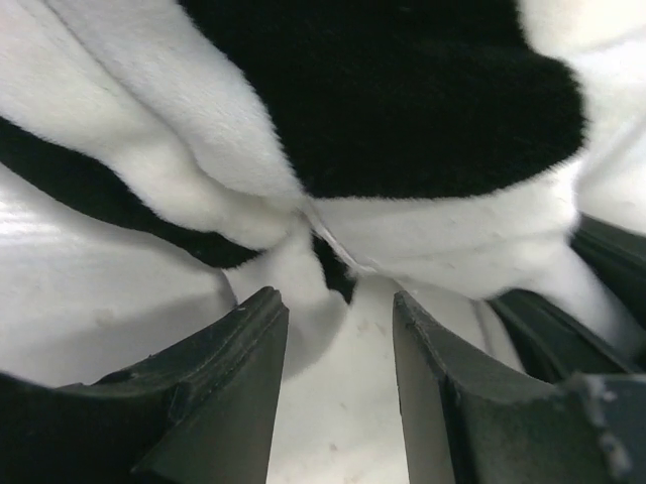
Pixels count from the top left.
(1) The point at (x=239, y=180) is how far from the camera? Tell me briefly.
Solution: Roughly 121 millimeters from the viewpoint.
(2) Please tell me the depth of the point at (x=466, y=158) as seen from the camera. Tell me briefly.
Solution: About 113 millimeters from the camera.
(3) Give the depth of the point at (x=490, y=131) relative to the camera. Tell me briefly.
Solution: Roughly 109 millimeters.
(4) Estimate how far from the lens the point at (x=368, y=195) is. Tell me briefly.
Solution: 123 millimeters.
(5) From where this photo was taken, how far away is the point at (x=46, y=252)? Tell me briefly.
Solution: Roughly 161 millimeters.
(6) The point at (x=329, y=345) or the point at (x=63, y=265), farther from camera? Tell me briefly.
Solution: The point at (x=329, y=345) is more distant.
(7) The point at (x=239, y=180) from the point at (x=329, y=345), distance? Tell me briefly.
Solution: Around 135 millimeters.
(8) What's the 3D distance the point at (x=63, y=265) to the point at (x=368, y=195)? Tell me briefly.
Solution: I get 117 millimeters.
